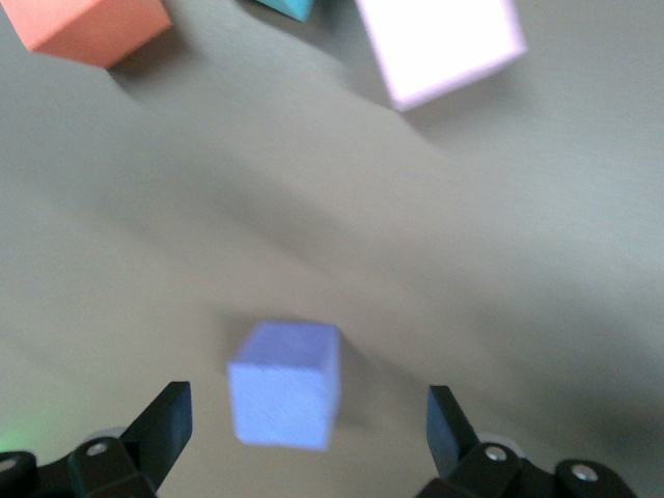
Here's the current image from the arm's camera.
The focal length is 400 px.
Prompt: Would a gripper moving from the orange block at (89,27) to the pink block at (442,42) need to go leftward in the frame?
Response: no

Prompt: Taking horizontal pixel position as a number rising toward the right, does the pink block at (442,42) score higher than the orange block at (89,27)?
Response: yes

